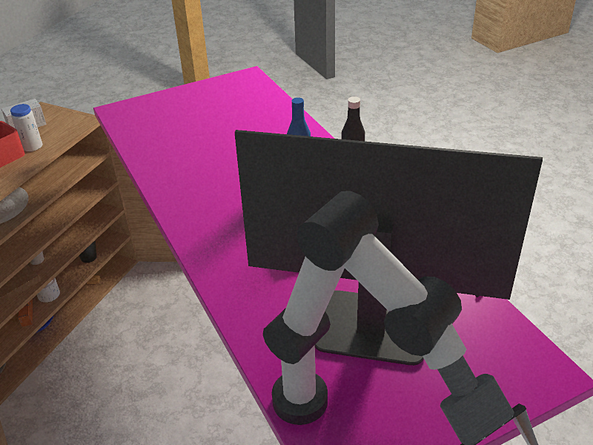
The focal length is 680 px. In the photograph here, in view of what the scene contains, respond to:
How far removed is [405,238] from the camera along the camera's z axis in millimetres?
1215

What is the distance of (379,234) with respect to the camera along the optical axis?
1188 mm

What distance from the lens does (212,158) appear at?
1.89m

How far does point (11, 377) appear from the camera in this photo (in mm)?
2384

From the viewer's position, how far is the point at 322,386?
1.23m

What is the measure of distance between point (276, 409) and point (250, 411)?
3.581 feet

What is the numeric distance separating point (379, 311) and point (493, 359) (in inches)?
9.42

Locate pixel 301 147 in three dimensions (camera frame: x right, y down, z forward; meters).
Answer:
(0.008, -0.126, 1.142)

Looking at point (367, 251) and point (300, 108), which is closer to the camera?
point (367, 251)

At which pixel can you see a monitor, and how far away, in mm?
(415, 206), 1166 mm

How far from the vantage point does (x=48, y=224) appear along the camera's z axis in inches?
94.30

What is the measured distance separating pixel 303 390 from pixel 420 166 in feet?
1.43

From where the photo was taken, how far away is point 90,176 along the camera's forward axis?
261.6cm

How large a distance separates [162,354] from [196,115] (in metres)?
0.91

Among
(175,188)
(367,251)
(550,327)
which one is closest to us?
(367,251)

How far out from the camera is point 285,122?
6.660ft

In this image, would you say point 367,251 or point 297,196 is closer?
point 367,251

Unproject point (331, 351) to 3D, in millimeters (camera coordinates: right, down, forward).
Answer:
(69, 254, 1329)
